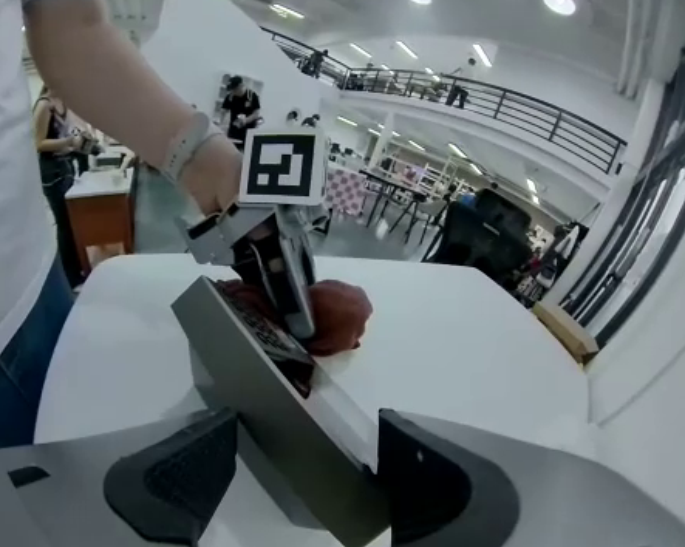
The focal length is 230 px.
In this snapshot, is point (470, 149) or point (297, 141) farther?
point (470, 149)

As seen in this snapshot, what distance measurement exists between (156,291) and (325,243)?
2495mm

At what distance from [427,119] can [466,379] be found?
6.514 m

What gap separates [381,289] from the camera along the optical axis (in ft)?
1.483

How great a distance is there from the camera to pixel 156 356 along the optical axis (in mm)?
179

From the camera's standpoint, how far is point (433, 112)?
5.066 m

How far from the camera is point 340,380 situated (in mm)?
243

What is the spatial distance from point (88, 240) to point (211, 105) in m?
4.113

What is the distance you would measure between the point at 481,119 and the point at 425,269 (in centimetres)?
580.4

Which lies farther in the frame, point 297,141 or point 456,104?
point 456,104

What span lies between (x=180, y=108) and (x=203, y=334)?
228mm

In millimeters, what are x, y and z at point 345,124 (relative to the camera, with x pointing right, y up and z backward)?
(198, 4143, -6035)

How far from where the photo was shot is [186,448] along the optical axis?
51 millimetres

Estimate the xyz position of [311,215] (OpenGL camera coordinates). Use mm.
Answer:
(-29, 58, -228)

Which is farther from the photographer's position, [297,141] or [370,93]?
[370,93]

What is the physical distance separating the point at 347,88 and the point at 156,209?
248.04 inches

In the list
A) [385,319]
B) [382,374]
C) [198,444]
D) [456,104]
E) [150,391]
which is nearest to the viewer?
[198,444]

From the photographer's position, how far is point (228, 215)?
176 mm

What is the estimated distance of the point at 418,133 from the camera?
5.607 meters

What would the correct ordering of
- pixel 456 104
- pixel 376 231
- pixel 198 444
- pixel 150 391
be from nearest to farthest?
1. pixel 198 444
2. pixel 150 391
3. pixel 376 231
4. pixel 456 104

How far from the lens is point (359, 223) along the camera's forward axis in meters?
3.786

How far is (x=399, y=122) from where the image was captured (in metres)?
5.715

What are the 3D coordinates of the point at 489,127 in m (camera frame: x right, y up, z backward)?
(3.226, 3.128, -4.349)
